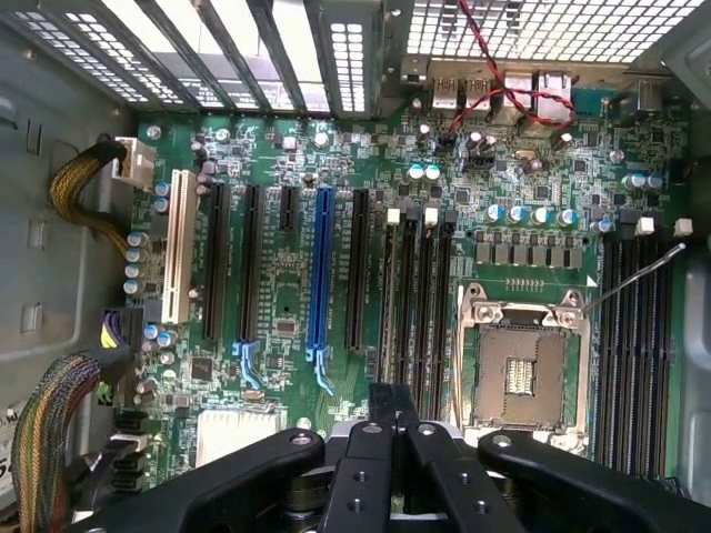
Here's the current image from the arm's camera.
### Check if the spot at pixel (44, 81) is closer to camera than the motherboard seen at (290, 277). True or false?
True

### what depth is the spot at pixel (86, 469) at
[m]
Roughly 0.250 m.

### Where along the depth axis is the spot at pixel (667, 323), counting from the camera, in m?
It's roughly 0.243 m from the lens.

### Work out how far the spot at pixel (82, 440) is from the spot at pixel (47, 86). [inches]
It's about 7.3 in.

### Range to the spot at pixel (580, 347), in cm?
Roughly 24.7 cm from the viewpoint.

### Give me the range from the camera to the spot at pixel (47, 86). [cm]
19.8 cm.

